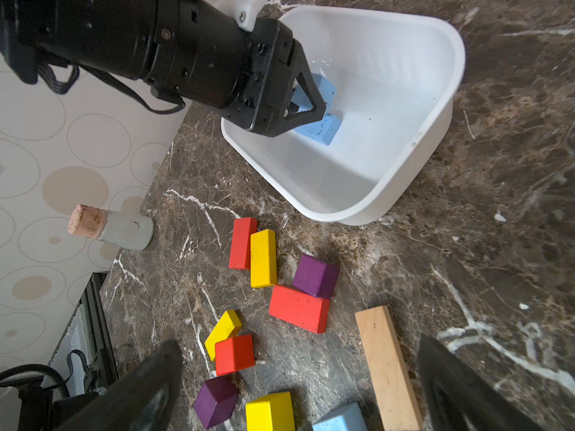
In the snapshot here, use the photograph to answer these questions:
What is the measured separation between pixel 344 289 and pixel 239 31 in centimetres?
20.8

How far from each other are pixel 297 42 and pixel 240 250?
0.698 ft

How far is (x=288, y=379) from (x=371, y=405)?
0.082 metres

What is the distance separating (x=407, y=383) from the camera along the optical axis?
0.556 ft

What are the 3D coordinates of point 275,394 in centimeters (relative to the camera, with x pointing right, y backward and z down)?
(-1.0, -22.7, 15.6)

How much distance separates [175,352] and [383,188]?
143 millimetres

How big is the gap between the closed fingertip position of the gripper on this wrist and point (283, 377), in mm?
177

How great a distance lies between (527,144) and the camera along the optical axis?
0.169 meters

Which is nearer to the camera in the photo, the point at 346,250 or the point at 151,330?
the point at 346,250

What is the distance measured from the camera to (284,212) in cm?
29.5

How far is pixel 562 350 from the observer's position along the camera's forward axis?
0.136 m

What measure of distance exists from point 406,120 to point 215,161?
1.002ft

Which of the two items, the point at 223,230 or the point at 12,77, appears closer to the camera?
the point at 223,230

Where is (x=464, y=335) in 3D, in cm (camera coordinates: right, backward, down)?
(12.5, -16.5, 7.9)

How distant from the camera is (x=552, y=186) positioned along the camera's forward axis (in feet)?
0.509

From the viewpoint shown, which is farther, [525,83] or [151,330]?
[151,330]

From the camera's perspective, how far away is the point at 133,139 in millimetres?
559

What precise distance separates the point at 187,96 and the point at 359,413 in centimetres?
25.2

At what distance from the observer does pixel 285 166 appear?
0.307 metres

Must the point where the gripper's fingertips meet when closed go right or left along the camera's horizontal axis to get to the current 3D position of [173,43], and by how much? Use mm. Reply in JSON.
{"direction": "left", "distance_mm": 67}

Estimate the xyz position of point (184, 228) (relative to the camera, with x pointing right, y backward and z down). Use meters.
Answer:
(-0.174, -0.421, 0.021)

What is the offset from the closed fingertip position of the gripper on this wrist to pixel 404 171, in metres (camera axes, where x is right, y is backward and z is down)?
(0.082, -0.079, -0.080)

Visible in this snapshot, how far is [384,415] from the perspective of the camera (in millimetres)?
171

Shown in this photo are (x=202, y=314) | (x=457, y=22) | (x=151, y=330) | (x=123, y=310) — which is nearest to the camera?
(x=457, y=22)

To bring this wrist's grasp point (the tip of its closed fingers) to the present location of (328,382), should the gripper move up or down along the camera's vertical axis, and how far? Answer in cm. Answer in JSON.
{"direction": "down", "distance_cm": 8.8}

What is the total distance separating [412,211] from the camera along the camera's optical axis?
0.206 m

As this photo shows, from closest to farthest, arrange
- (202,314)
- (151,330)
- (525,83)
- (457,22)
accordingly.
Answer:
(525,83) → (457,22) → (202,314) → (151,330)
